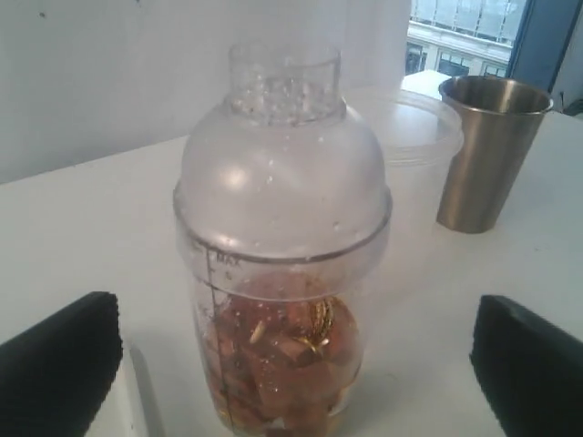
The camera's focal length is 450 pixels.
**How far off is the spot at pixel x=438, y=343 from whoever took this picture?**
30.0cm

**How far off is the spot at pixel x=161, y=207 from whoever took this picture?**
43.3cm

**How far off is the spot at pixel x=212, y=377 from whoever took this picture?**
21.2cm

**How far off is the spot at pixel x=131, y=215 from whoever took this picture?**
42.0cm

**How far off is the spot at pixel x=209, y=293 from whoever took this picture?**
16.9cm

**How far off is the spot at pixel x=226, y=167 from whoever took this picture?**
14.8cm

